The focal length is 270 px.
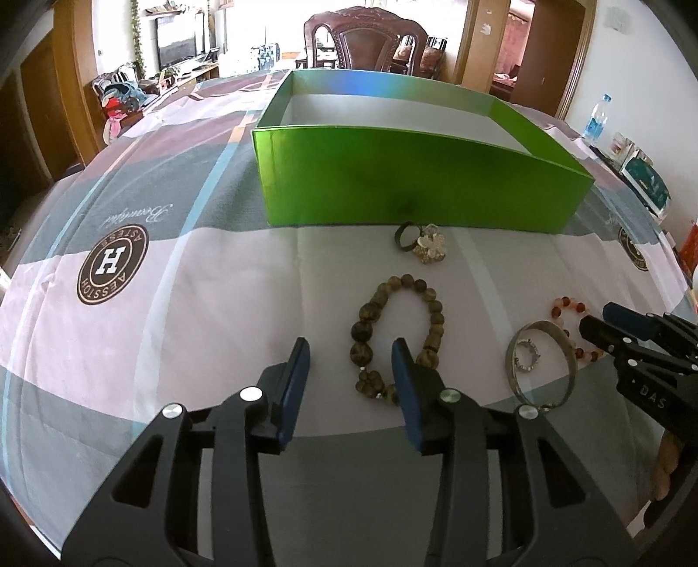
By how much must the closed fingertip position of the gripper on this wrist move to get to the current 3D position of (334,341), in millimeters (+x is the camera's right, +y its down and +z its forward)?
(-8, -2, 3)

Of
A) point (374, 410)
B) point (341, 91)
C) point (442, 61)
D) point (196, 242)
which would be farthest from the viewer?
point (442, 61)

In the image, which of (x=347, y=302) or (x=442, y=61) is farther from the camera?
(x=442, y=61)

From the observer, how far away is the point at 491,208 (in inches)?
7.05

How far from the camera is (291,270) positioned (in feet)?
0.520

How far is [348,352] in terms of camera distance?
131 mm

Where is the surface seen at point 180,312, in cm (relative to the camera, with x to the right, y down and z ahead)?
(-9.8, 2.1, 13.3)

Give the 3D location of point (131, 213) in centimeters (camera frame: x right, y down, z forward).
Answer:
(-20.3, -5.8, 18.3)

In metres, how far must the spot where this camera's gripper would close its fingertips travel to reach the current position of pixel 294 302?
0.040

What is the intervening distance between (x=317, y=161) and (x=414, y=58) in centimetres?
97.4

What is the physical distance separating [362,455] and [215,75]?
5156mm

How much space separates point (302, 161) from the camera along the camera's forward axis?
0.457ft

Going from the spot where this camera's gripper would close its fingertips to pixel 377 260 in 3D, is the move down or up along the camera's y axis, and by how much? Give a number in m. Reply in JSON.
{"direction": "up", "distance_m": 0.045}

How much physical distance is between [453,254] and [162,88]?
3635mm

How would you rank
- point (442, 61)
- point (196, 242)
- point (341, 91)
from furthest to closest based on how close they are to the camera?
point (442, 61), point (341, 91), point (196, 242)

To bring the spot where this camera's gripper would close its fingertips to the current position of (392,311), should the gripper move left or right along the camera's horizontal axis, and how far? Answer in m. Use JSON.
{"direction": "right", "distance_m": 0.024}

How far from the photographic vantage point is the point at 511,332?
14.3 cm

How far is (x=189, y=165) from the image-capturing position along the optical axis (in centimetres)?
23.0

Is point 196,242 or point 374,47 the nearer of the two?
point 196,242

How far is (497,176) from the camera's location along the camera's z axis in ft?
0.503

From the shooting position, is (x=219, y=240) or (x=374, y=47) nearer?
(x=219, y=240)

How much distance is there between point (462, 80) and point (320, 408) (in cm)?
243.8

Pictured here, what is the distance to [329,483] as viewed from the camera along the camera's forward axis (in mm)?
91

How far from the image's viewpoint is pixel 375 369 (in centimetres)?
12.7

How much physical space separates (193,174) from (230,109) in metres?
0.210

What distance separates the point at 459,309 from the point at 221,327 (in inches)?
5.38

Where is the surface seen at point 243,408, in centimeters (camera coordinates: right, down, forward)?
(-3.1, 3.8, 6.7)
